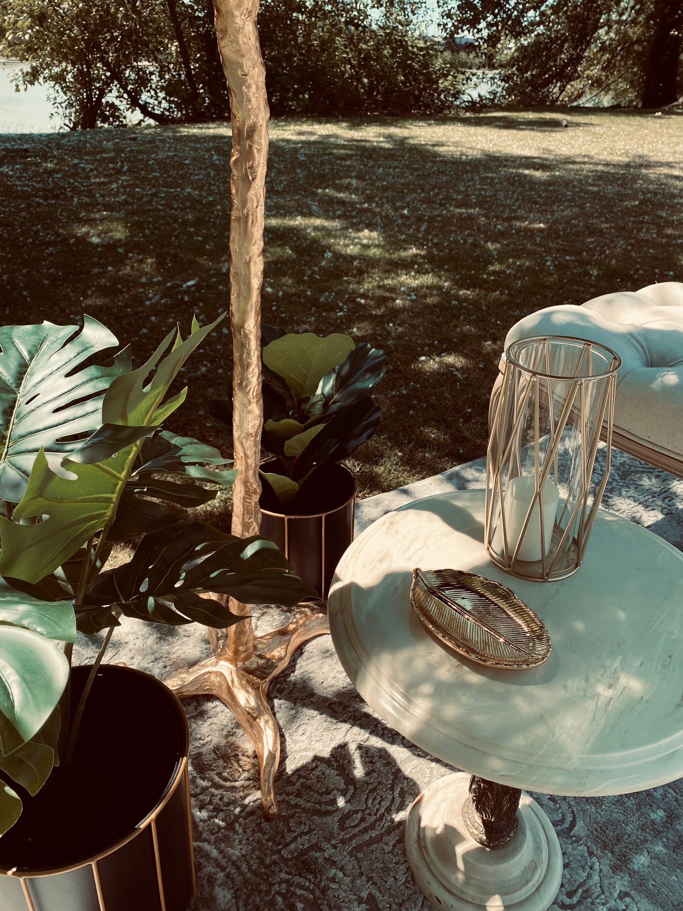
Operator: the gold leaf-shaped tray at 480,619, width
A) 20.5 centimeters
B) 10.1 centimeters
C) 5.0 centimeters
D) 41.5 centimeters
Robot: B
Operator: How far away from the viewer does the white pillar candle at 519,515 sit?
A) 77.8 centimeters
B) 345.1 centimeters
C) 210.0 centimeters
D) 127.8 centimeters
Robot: D
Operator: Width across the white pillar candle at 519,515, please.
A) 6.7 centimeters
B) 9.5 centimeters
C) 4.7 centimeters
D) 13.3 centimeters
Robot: A
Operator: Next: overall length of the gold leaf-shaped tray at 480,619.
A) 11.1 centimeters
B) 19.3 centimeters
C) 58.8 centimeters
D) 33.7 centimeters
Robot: B
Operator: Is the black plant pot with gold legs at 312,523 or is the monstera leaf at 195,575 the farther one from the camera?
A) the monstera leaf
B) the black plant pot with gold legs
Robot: B
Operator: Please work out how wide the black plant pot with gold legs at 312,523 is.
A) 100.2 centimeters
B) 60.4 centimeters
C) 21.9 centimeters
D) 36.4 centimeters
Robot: C
